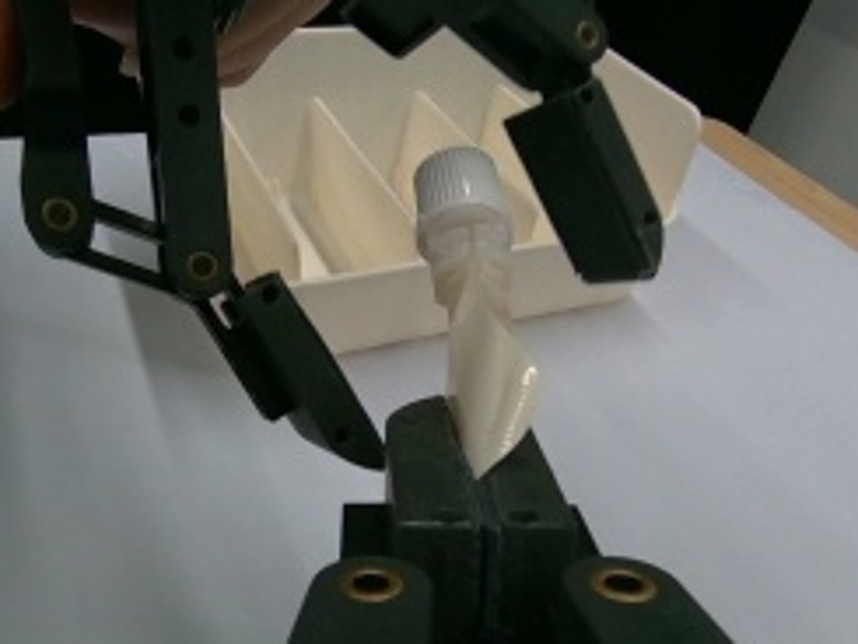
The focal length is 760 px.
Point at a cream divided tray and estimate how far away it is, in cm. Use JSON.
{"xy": [425, 113], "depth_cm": 39.6}
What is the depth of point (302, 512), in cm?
26.9
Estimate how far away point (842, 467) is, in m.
0.310
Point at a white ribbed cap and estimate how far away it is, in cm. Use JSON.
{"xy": [453, 176], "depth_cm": 12.4}
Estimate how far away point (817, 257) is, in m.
0.433
